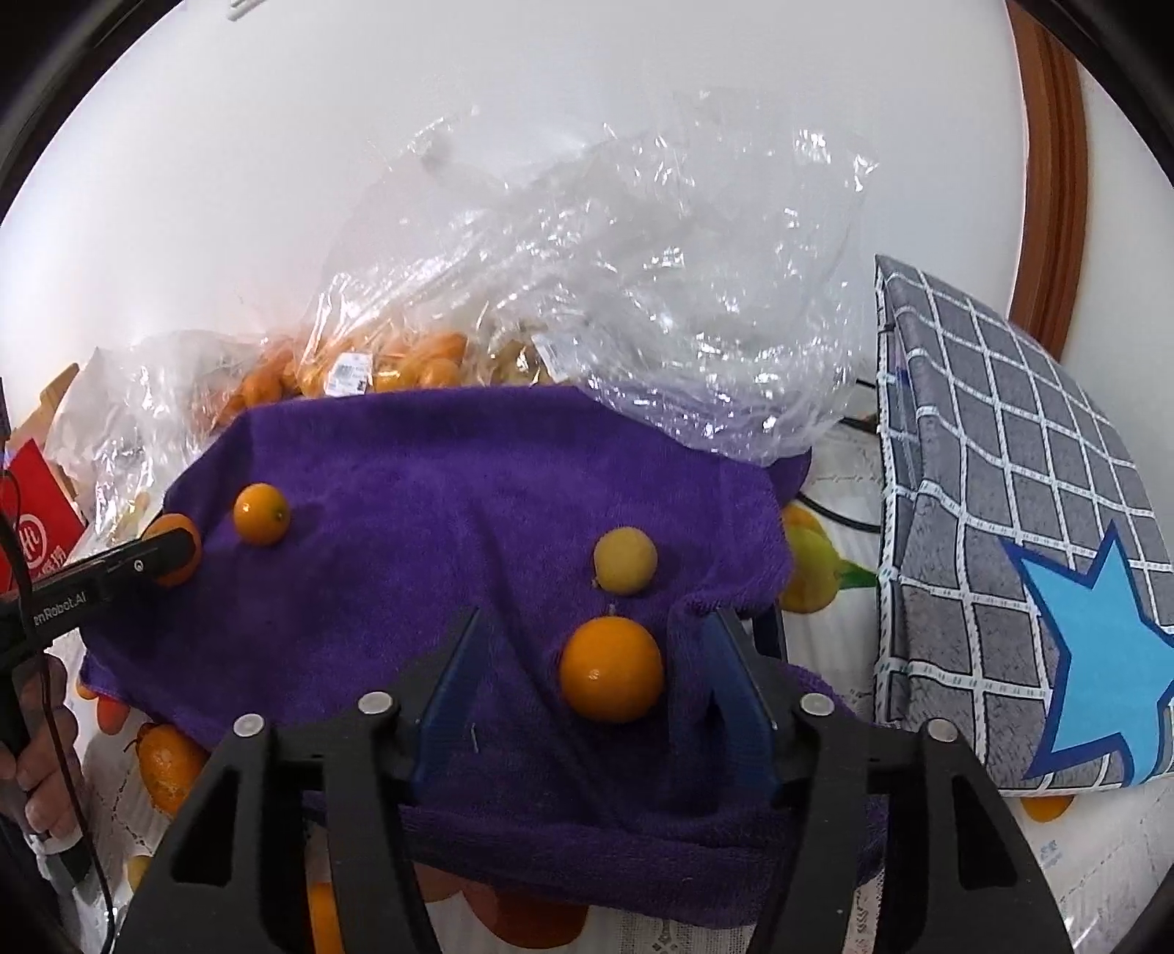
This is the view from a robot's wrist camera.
**Question:** will need to grip the yellowish fruit located at <625, 555>, how wide is it
(in cm)
**Answer:** about 2.3 centimeters

**Question:** The purple towel or the yellowish fruit located at <625, 555>: which one is nearer the camera?
**Answer:** the yellowish fruit

**Question:** Give me the depth of the small round orange fruit located at <609, 667>. (in cm)
**Answer:** about 12.2 centimeters

